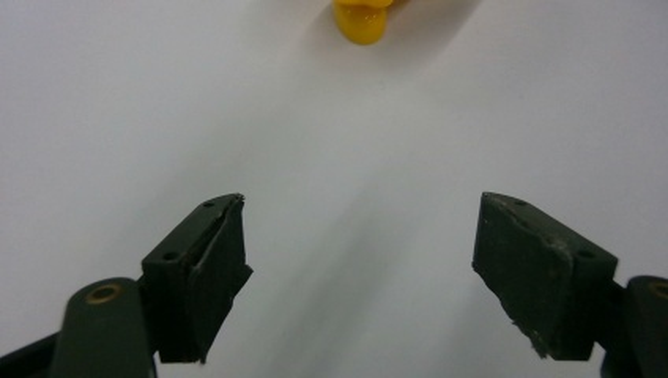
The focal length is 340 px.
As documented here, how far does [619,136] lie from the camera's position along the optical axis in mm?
192

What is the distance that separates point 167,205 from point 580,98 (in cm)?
24.6

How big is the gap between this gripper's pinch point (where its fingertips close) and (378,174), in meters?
0.077

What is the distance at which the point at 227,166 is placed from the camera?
0.627 ft

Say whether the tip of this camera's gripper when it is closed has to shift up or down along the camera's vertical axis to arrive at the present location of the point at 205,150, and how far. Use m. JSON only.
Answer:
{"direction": "up", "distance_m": 0.030}

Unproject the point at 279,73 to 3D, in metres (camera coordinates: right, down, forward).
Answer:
(-0.034, -0.073, 0.214)

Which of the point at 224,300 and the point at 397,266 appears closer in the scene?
the point at 224,300

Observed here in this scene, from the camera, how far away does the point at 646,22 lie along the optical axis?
0.222 metres

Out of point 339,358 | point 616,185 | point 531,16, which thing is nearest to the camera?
point 339,358

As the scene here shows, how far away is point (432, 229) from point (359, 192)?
1.65 inches

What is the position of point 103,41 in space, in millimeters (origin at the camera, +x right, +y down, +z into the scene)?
(-155, -99, 228)

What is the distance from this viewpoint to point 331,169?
18.9 cm

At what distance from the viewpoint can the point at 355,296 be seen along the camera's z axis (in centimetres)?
16.5

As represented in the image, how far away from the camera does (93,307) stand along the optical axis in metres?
0.061

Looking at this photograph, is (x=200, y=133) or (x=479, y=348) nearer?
(x=479, y=348)

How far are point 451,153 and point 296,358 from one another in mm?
133

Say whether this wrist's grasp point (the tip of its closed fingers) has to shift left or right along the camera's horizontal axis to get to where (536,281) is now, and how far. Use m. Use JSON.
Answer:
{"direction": "right", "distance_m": 0.034}

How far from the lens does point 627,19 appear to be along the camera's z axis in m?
0.224

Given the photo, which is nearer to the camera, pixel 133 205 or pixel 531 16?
pixel 133 205

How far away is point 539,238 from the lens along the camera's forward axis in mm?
73

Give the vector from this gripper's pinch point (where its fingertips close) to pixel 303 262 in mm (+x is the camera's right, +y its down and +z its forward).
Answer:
(-25, 29, 58)

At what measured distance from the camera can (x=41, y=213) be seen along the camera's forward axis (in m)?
0.184

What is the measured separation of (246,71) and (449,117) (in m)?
0.128

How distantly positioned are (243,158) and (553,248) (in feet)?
0.522

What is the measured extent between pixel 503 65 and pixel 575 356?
19.2 cm

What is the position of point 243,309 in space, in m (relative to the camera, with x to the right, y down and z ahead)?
(-0.044, 0.058, 0.164)

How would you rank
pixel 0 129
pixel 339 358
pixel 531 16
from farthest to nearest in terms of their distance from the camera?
pixel 531 16
pixel 0 129
pixel 339 358
